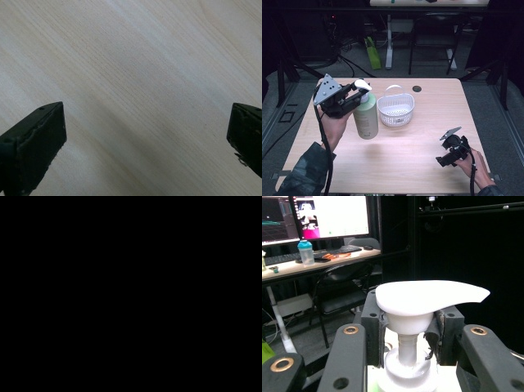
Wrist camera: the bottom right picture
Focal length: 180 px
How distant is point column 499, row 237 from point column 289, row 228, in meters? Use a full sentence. A string stretched from point column 289, row 228 to point column 499, row 237 would measure 1.512 meters.
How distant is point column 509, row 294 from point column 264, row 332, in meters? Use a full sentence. A string stretched from point column 264, row 332 to point column 509, row 294 would measure 2.149 meters.
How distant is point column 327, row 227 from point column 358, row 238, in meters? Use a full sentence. A string stretched from point column 358, row 238 to point column 327, row 227 would measure 0.699 meters.
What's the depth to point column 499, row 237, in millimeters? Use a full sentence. Along the camera's viewing axis, point column 499, row 237 is 1069 millimeters out.
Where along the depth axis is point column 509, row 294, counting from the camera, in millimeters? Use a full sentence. Looking through the camera, point column 509, row 294 is about 1130 millimeters away.
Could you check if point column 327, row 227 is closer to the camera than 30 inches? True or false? False.
